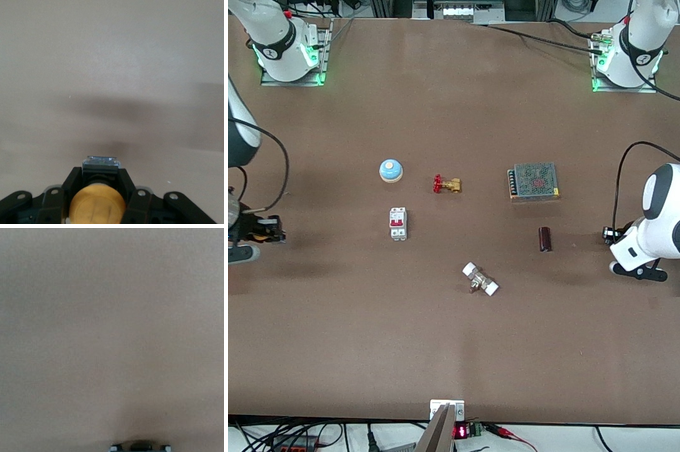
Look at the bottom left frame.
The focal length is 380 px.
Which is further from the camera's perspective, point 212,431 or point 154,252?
point 212,431

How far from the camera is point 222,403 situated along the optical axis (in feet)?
0.555

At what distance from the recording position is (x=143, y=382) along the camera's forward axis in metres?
0.169

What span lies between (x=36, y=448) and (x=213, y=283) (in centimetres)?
11.3

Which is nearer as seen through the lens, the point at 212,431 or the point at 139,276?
the point at 139,276

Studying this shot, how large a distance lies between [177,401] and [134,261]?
66 mm

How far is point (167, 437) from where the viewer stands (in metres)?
0.177

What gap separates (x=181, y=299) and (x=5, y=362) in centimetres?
8.1

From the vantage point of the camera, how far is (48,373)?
0.170 metres

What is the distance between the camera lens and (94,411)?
175mm

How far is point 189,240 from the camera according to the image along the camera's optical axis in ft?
0.486

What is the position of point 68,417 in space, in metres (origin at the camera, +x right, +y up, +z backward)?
(-0.020, -0.036, -0.177)

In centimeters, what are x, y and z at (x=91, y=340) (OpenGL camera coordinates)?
(-0.8, 0.0, -16.4)

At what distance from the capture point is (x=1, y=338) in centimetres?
16.7

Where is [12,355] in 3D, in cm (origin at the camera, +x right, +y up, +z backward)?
(-4.3, -0.7, -16.9)

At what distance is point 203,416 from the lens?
0.172 m

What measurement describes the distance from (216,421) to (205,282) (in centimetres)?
6.6

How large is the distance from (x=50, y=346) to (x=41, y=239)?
44mm

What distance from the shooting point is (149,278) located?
0.154 metres

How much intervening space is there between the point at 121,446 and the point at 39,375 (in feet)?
0.170

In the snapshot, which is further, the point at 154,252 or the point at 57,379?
the point at 57,379
